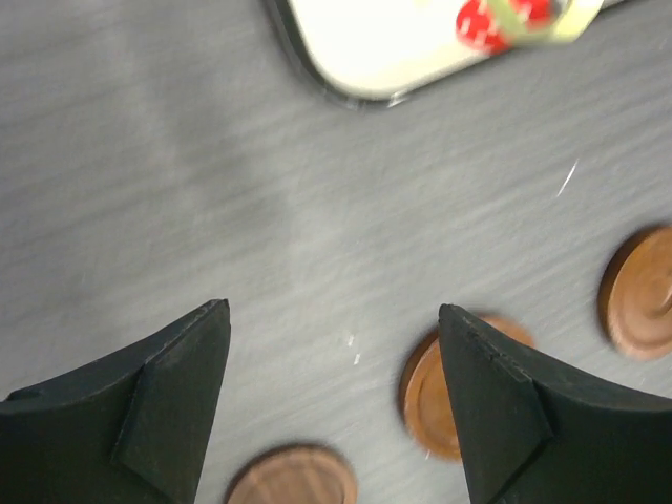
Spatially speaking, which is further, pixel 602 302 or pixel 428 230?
pixel 602 302

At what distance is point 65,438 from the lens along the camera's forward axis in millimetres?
62

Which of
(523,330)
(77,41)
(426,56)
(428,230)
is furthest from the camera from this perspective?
(523,330)

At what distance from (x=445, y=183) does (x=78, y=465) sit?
256 mm

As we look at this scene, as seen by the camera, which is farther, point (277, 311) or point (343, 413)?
point (343, 413)

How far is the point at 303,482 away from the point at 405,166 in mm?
215

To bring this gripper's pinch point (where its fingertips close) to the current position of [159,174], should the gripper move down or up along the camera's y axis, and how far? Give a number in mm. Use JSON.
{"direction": "up", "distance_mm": 59}

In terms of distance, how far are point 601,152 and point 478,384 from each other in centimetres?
27.8

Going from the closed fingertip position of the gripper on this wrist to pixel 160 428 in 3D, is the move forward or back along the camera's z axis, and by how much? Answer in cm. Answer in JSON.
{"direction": "back", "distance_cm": 5.6}

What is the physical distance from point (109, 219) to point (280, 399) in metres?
0.15

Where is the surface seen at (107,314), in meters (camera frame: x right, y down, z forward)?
(-0.123, 0.034, 0.244)

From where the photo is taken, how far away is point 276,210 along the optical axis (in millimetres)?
258

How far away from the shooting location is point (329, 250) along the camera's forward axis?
0.27 metres

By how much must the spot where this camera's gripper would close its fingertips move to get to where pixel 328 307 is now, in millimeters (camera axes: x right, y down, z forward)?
(-4, 15, 132)

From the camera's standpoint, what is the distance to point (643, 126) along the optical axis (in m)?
0.32

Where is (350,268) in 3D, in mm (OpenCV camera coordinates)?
(9, 10, 279)

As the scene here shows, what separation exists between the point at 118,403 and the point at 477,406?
3.07 inches

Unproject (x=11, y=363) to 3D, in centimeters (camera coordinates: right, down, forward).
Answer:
(-17.0, 5.8, 23.6)

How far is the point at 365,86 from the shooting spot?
25.5 centimetres

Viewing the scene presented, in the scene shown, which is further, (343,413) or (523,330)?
(523,330)

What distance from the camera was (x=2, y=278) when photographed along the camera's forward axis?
0.23m

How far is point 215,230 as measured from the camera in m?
0.25

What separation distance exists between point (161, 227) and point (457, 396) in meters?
0.18

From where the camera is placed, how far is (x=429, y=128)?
27.4cm

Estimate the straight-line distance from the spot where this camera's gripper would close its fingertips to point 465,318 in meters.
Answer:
0.04

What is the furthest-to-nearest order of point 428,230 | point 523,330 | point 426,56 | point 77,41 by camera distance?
point 523,330 > point 428,230 > point 426,56 > point 77,41

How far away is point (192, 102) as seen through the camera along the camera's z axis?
23.3cm
